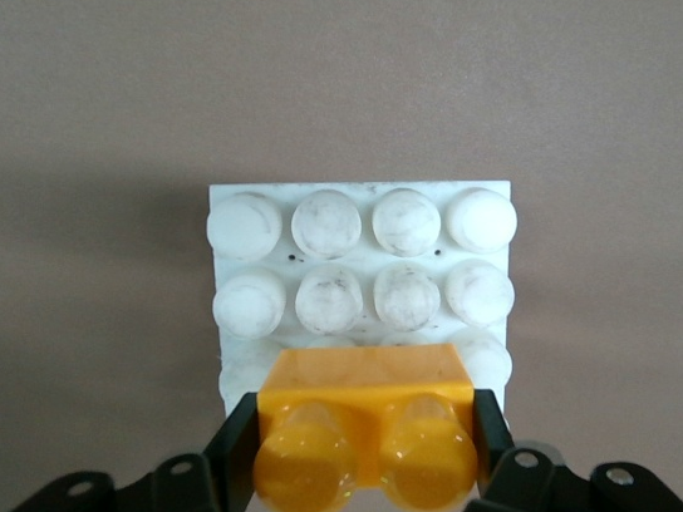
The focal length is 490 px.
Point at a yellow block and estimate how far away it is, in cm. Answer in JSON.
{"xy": [353, 417], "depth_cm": 13.7}
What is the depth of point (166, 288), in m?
0.208
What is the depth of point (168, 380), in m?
0.215
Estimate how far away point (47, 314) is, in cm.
20.4
